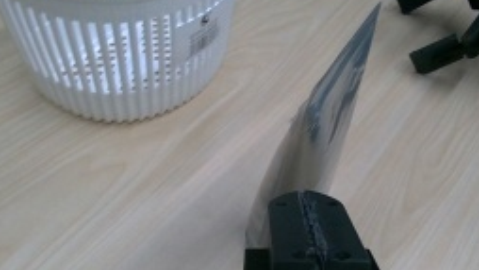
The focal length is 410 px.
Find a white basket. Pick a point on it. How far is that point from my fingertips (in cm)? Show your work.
Where the fingertips would meet: at (303, 221), depth: about 11.2 cm
White basket: at (119, 33), depth: about 22.0 cm
Forward = object depth - fingertip depth = 22.0 - 11.2 = 10.8 cm
Right of the fingertips: about -8.9 cm
Down from the fingertips: about -9.5 cm
Distance = sqrt(forward^2 + right^2 + down^2) = sqrt(10.8^2 + (-8.9)^2 + (-9.5)^2) = 16.9 cm
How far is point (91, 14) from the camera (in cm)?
20.6
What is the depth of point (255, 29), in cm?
36.9
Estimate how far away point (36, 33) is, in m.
0.222
